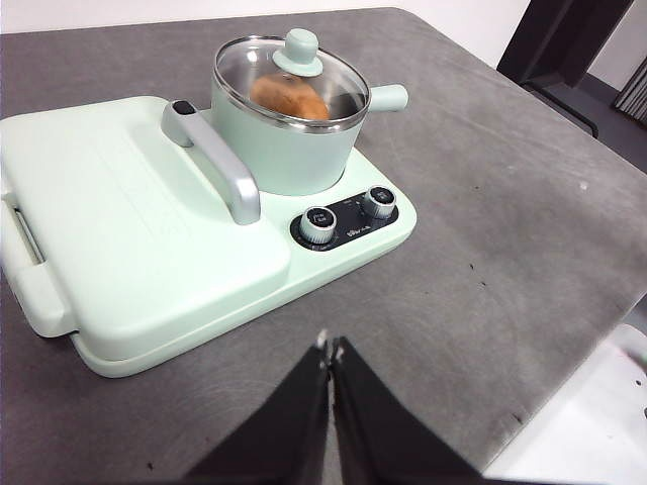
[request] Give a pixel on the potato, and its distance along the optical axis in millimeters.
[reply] x=290, y=96, 449 millimetres
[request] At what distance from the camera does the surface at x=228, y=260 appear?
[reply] I'd say 359 millimetres.
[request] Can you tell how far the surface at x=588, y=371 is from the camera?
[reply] Around 493 millimetres.
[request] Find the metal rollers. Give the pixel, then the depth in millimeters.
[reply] I can't see the metal rollers here.
